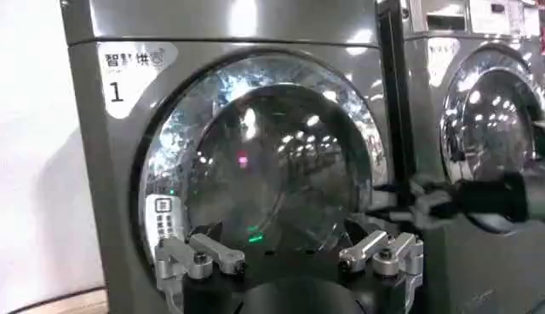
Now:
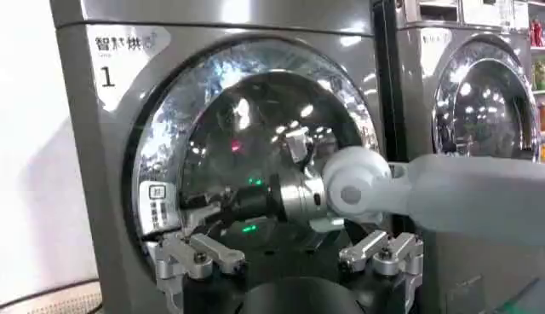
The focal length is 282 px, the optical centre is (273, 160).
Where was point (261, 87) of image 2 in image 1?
[268, 99]
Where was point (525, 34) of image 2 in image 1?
[537, 41]
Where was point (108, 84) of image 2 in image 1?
[117, 99]
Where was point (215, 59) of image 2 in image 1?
[222, 73]
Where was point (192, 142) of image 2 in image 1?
[199, 153]
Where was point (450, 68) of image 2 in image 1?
[458, 77]
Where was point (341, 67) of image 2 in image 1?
[346, 78]
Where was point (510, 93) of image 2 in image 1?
[521, 101]
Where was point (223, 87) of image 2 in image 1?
[229, 100]
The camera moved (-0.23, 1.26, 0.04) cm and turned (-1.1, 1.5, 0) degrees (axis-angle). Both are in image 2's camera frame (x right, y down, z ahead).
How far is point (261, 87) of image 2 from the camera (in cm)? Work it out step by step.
In image 1: (268, 99)
Lens distortion: small
Without the rotation = (268, 99) rotated by (1.1, -1.5, 0) degrees = (261, 93)
Disparity in y = 93 - 87 = 6 px, too small to triangulate
Depth by eye ~ 57.1 cm
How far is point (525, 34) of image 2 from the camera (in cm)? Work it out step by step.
In image 1: (537, 41)
Lens distortion: small
Without the rotation = (537, 41) rotated by (1.1, -1.5, 0) degrees = (526, 37)
Disparity in y = 37 - 34 = 3 px, too small to triangulate
Depth by eye ~ 96.2 cm
